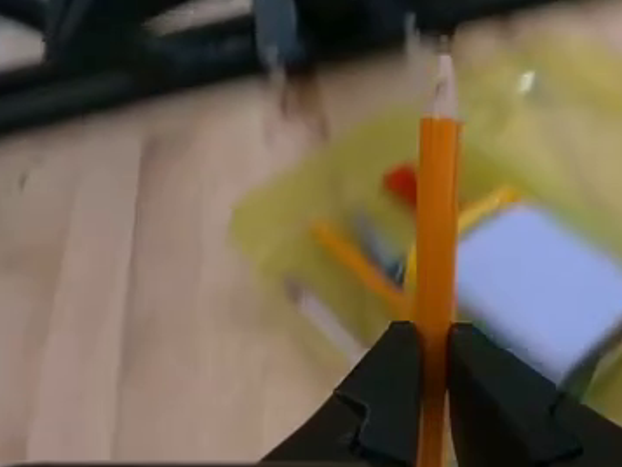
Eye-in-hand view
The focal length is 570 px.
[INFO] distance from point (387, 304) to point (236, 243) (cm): 11
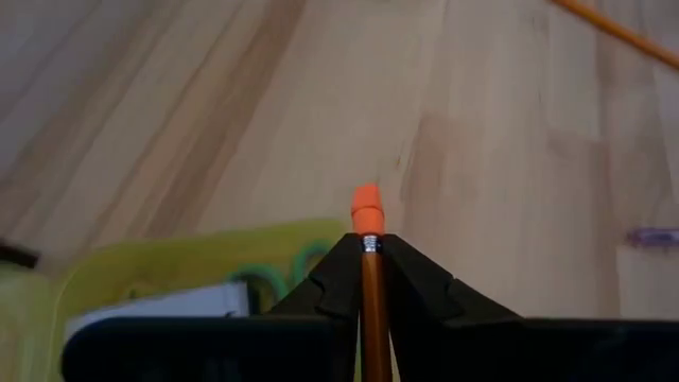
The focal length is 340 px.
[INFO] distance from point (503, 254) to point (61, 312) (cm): 23
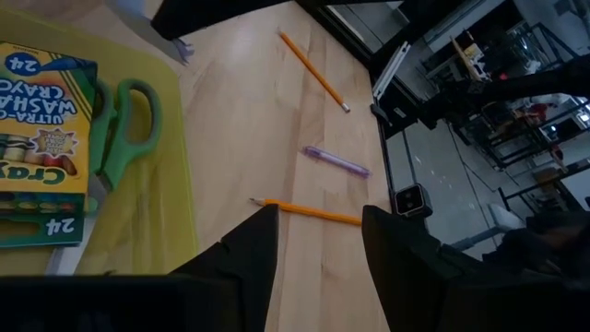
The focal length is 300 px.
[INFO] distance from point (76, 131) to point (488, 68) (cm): 537
